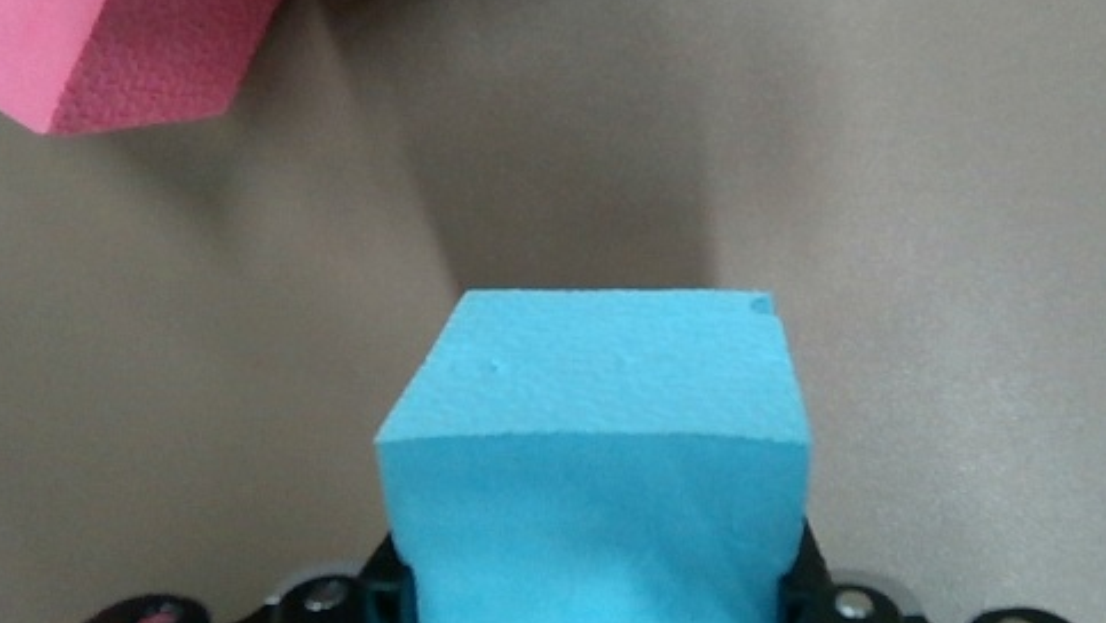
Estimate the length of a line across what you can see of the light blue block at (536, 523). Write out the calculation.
True span ≈ 5.7 cm
Edge pixels: (390, 523), (802, 523)
Span in pixels = 802 − 390 = 412 px
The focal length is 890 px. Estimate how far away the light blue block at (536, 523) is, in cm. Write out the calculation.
Depth = focal length × true span ÷ span in pixels = 890 × 5.7 ÷ 412 = 12.3 cm
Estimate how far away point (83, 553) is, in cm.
25.8
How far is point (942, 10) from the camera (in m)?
0.206
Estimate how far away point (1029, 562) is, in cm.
22.9
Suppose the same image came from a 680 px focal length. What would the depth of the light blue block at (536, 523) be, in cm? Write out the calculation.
Depth = focal length × true span ÷ span in pixels = 680 × 5.7 ÷ 412 = 9.4 cm
